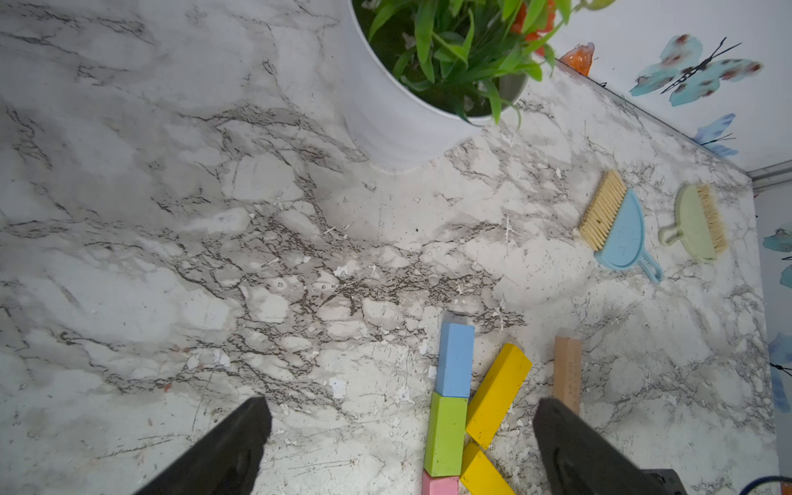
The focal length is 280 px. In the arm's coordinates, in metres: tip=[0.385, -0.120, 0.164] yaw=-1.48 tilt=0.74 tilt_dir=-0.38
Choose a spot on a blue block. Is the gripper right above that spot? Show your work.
Blue block: at (455, 366)
Going straight down, the gripper lands at: (331, 348)
Offset right in the image: about 0.109 m
Offset up in the image: about -0.018 m
Image right, in the arm's axes = (cos(yaw), sin(yaw)) = (cos(-1.48), sin(-1.48)) = (0.091, -0.996)
Image up, in the arm's axes = (-sin(yaw), cos(yaw)) = (0.996, 0.091)
Move = offset right * image right + offset up * image up = 0.109 * (0.091, -0.996) + (-0.018) * (0.996, 0.091) = (-0.008, -0.110) m
Target = tip + move = (0.385, -0.120) + (-0.008, -0.110) = (0.377, -0.230) m
Distance to move = sqrt((-0.008)^2 + (-0.110)^2) = 0.110 m
Lined up (within 0.02 m)? 0.110 >= 0.02, so no
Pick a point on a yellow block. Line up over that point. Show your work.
Yellow block: at (488, 408)
Going straight down, the gripper lands at: (331, 348)
Offset right in the image: about 0.144 m
Offset up in the image: about -0.055 m
Image right, in the arm's axes = (cos(yaw), sin(yaw)) = (cos(-1.48), sin(-1.48)) = (0.091, -0.996)
Image up, in the arm's axes = (-sin(yaw), cos(yaw)) = (0.996, 0.091)
Move = offset right * image right + offset up * image up = 0.144 * (0.091, -0.996) + (-0.055) * (0.996, 0.091) = (-0.042, -0.148) m
Target = tip + move = (0.385, -0.120) + (-0.042, -0.148) = (0.343, -0.268) m
Distance to move = sqrt((-0.042)^2 + (-0.148)^2) = 0.154 m
Lined up before moving (within 0.02 m)? 0.154 >= 0.02, so no
